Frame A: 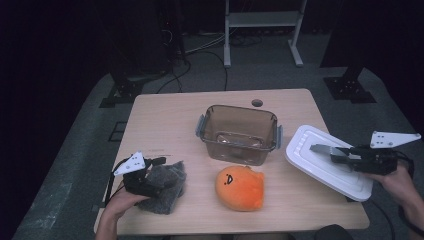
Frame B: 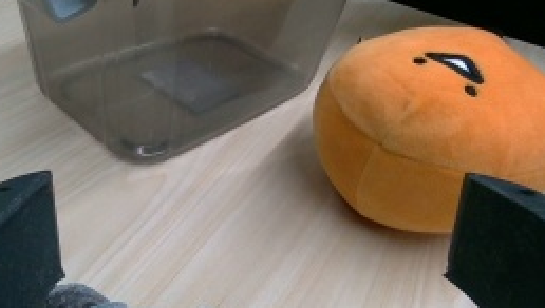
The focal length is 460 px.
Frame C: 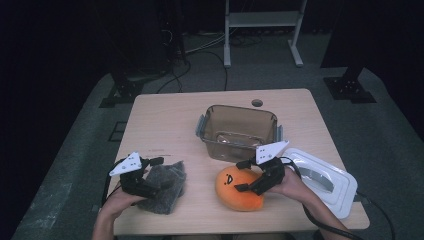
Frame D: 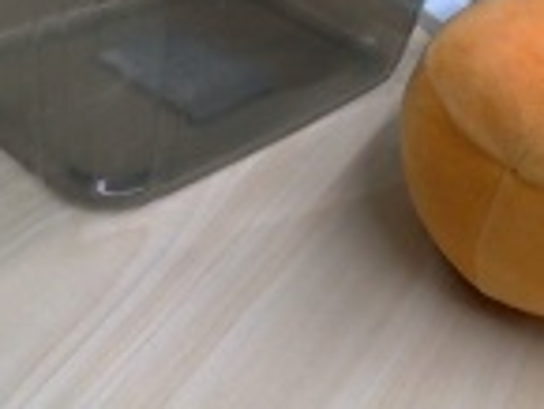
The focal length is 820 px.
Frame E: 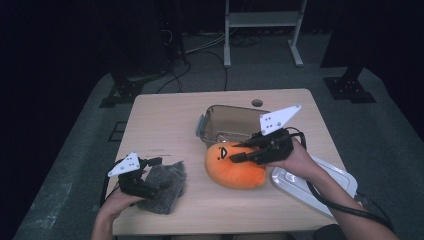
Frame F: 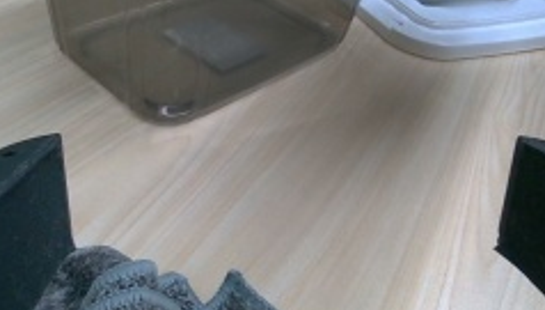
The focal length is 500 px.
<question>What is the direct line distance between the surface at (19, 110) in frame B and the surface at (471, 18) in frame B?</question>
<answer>56.8 centimetres or so.</answer>
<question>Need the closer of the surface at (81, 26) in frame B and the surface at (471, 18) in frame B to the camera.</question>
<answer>The surface at (81, 26) in frame B, I think.</answer>
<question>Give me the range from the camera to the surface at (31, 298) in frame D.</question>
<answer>About 24.9 centimetres from the camera.</answer>
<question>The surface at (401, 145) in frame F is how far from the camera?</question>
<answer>Roughly 31.0 centimetres.</answer>
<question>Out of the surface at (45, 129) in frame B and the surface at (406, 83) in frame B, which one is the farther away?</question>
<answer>I'd go with the surface at (45, 129) in frame B.</answer>
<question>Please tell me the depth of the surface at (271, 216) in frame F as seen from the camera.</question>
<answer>It's roughly 25.0 centimetres from the lens.</answer>
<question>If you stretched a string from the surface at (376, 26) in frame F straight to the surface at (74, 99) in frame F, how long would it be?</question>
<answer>Close to 25.2 centimetres.</answer>
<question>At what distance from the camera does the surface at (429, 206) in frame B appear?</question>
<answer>The surface at (429, 206) in frame B sits about 22.8 centimetres away.</answer>
